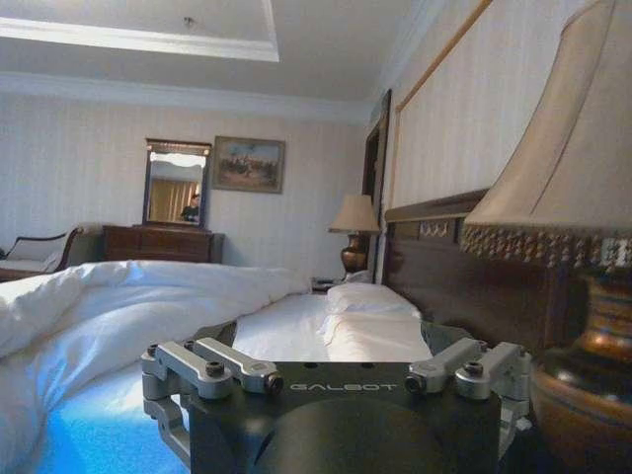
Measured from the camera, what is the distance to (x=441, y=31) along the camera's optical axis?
2.039 metres

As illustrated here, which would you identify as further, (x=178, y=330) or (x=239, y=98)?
(x=239, y=98)

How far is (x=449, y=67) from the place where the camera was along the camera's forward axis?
6.159ft

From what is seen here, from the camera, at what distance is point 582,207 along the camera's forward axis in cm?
39.0

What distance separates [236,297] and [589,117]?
1.476 meters

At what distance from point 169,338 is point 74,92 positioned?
4.329 metres

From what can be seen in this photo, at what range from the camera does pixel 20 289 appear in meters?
0.967

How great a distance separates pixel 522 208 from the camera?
1.498 ft

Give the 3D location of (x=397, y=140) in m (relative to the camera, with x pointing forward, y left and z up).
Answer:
(2.887, -0.645, 0.754)

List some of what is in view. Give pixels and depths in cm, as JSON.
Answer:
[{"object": "headboard", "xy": [464, 266], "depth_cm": 142.2}]

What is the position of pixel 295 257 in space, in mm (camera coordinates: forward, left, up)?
(4466, 178, -183)

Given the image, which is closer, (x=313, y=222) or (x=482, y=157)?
(x=482, y=157)

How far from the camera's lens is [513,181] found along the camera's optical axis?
0.500 m

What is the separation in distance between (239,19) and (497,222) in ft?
10.300

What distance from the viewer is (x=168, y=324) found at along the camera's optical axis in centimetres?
126.1

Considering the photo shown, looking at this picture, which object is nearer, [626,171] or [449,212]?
[626,171]

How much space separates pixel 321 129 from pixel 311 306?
2.783 metres

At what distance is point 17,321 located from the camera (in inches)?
35.80
